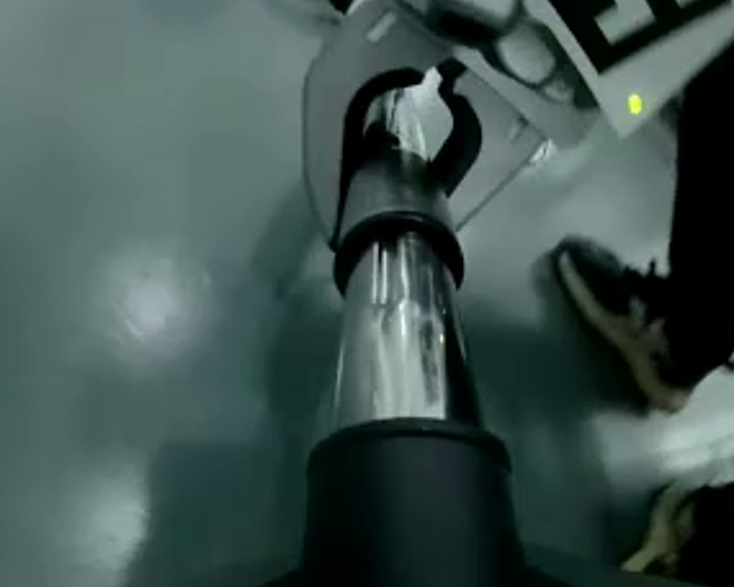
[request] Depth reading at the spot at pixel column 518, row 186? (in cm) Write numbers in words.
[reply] Fifty-five centimetres
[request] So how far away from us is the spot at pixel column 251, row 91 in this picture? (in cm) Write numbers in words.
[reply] Forty centimetres
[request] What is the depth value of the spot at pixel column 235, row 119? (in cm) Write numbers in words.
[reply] Thirty-seven centimetres
